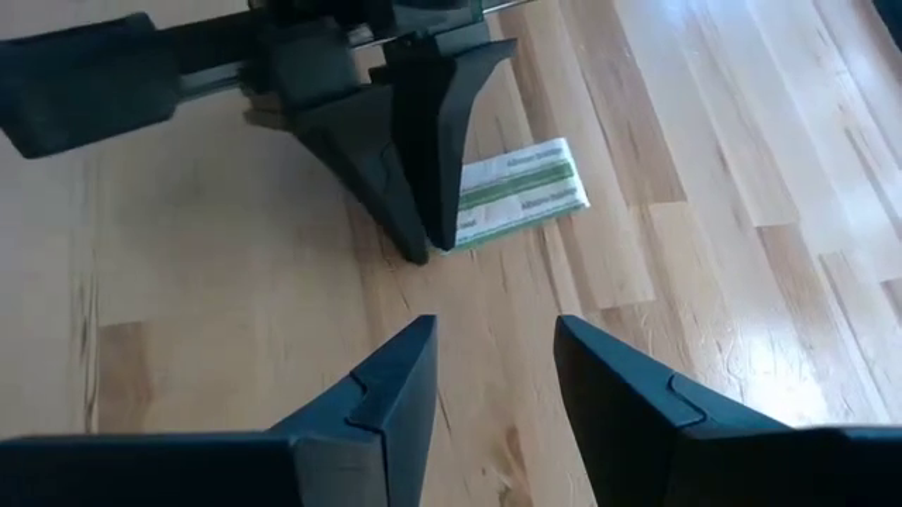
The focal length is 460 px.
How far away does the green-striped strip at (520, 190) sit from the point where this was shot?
Around 213 mm.
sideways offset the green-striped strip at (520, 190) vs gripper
Right 17 mm.
